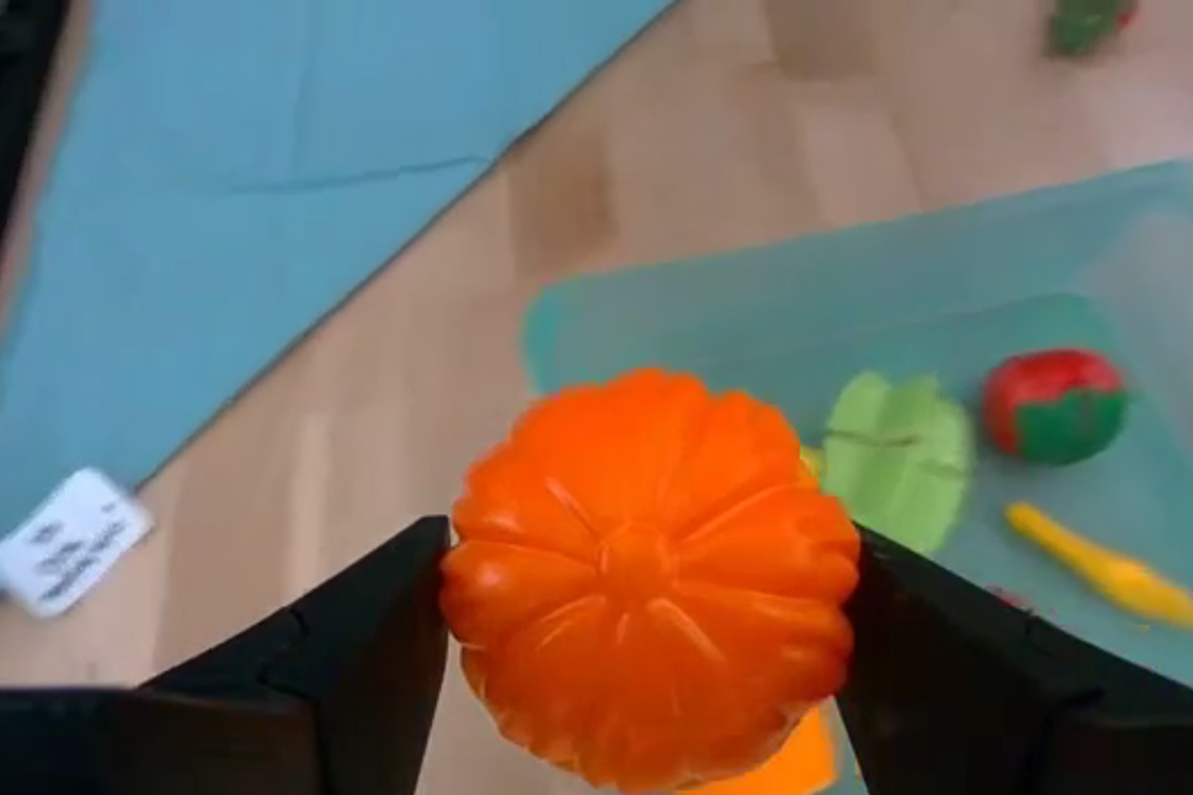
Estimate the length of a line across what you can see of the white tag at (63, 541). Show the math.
Actual span ≈ 3.5 cm
Edge pixels: (35, 513), (100, 578)
Apparent span = √((100 - 35)² + (578 - 513)²) = 92 px
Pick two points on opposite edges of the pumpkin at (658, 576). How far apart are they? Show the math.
Actual span ≈ 4.7 cm
Edge pixels: (477, 693), (812, 479)
Apparent span = √((812 - 477)² + (693 - 479)²) = 398 px
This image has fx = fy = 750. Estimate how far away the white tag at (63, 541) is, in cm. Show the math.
Depth = focal length × actual span / apparent span = 750 × 3.5 / 92 = 28.5 cm
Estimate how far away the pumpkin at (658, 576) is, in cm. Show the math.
Depth = focal length × actual span / apparent span = 750 × 4.7 / 398 = 8.9 cm
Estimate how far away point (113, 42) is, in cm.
39.9
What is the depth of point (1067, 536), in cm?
26.1
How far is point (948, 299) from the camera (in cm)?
30.4
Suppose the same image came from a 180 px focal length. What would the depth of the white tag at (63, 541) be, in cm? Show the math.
Depth = focal length × actual span / apparent span = 180 × 3.5 / 92 = 6.8 cm
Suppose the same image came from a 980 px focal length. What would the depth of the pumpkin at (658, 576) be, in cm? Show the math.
Depth = focal length × actual span / apparent span = 980 × 4.7 / 398 = 11.6 cm
